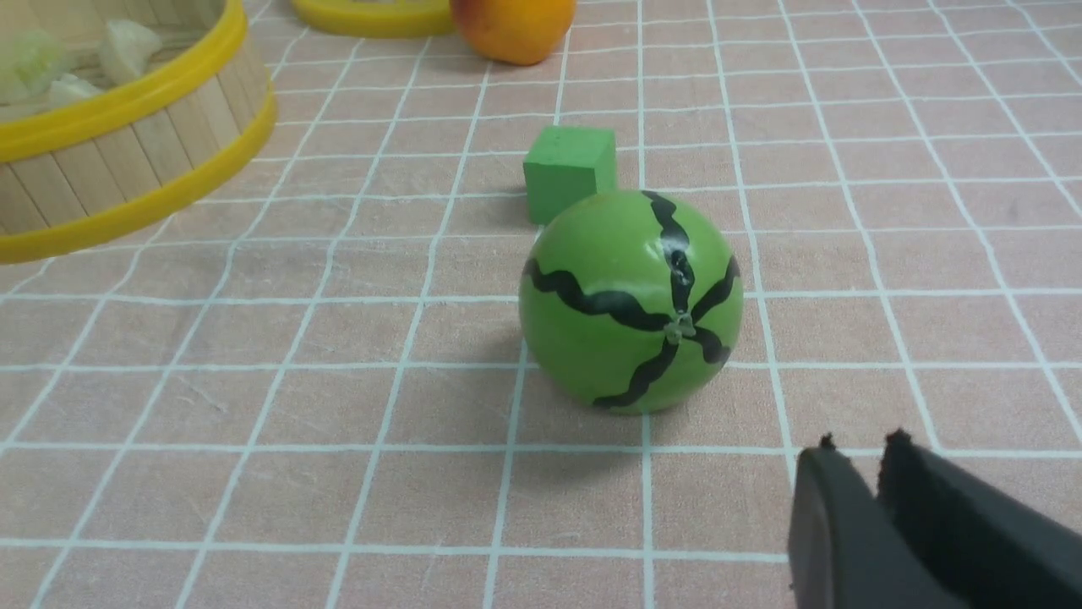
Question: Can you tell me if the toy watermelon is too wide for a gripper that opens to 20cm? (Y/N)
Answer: N

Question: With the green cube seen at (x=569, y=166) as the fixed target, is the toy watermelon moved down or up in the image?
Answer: up

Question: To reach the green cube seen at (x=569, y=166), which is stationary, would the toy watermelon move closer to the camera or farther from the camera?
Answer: farther

